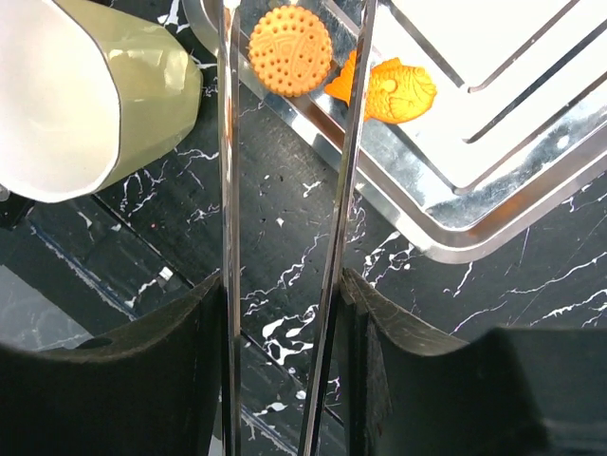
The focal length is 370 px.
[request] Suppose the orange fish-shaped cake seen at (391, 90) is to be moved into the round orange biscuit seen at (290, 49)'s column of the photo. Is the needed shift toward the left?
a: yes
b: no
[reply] a
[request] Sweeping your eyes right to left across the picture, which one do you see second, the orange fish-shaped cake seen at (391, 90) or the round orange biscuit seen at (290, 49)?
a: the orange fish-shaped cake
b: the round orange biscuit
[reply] b
